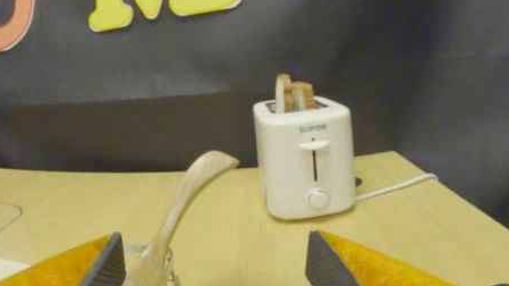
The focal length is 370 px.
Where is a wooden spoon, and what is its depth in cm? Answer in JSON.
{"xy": [153, 277], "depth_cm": 22.3}
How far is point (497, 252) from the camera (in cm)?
27.4
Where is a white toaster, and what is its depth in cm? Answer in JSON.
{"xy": [305, 139], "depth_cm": 46.0}
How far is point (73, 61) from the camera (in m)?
0.851
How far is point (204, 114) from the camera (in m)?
0.747
